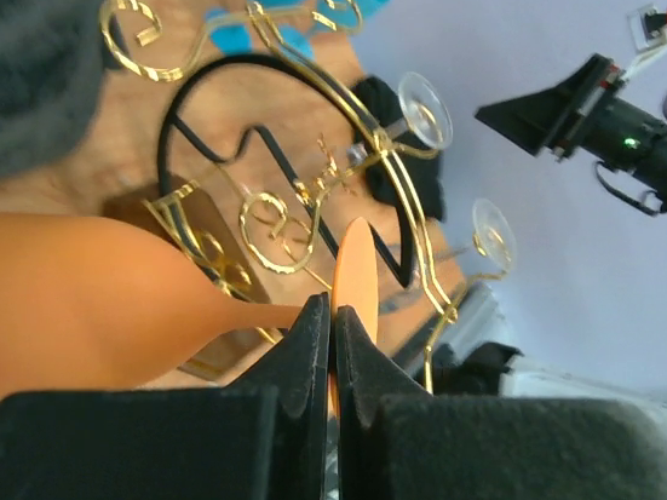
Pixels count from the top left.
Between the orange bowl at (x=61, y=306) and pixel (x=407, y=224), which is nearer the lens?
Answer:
the orange bowl at (x=61, y=306)
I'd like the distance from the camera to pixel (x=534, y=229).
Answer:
84.9 centimetres
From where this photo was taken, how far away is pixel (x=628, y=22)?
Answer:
66.6 centimetres
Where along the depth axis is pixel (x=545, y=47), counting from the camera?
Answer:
73.9 centimetres
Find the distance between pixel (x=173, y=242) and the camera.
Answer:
49.6 centimetres
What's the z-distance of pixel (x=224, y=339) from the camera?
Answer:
51.2 centimetres
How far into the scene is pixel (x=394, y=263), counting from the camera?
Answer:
36.6 centimetres
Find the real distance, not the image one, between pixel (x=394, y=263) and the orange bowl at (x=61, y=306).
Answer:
25.4 centimetres
